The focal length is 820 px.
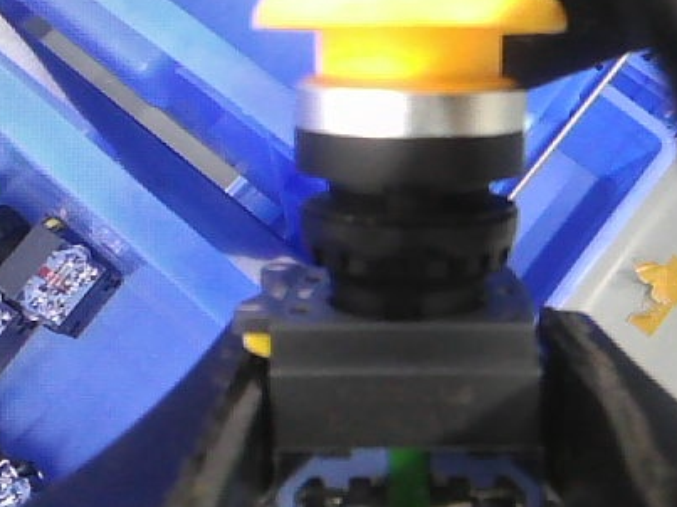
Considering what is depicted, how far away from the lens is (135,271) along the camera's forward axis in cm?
39.7

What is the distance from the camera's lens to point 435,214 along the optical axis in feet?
0.342

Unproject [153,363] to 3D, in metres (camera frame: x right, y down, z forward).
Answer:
(-0.084, 0.050, 0.392)

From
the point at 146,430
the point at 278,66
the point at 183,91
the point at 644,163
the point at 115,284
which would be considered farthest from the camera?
the point at 644,163

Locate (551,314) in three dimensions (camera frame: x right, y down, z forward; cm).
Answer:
(3.1, 0.9, 12.0)

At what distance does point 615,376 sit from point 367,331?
0.101 ft

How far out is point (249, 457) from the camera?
0.331 feet

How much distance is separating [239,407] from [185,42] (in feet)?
0.596

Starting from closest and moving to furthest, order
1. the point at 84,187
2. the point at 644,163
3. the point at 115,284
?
the point at 84,187, the point at 115,284, the point at 644,163

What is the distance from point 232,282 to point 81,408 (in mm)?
185

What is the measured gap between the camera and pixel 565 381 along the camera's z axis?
0.348 ft

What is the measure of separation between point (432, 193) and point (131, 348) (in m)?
0.313

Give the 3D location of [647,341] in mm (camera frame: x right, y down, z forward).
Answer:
(444, 127, 1171)

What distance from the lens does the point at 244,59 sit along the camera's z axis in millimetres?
254

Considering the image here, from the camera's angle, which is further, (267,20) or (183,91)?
(183,91)

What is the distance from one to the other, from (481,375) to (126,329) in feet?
1.030

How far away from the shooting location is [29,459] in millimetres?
381

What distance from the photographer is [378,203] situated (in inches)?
4.13

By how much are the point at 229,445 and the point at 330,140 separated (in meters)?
0.038

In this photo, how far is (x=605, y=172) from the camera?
980mm

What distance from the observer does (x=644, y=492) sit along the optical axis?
0.078m

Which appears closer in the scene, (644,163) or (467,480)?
(467,480)
